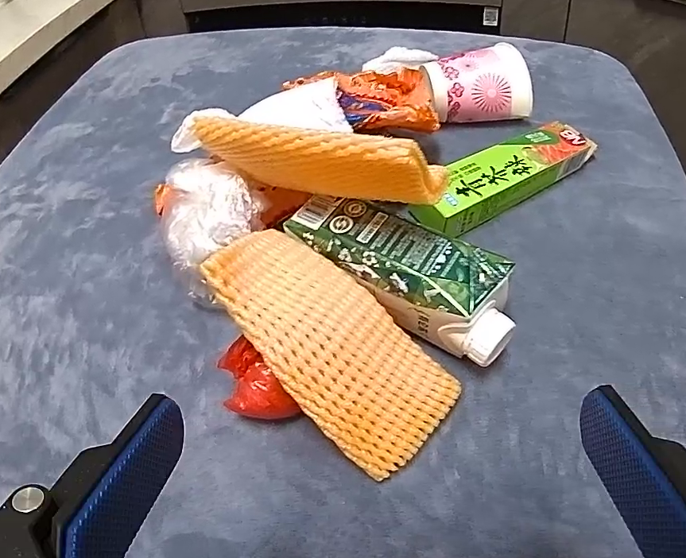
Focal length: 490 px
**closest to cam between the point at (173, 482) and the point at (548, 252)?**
the point at (173, 482)

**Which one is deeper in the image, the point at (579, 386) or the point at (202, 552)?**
the point at (579, 386)

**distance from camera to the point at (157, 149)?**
41.1 centimeters

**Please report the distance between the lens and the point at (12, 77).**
52.7 centimeters

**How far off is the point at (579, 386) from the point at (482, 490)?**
8.2 centimeters

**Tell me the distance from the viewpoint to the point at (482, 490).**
21.8 centimeters

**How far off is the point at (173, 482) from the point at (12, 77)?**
61.1 centimeters

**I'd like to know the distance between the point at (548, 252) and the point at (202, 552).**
27.5 centimeters

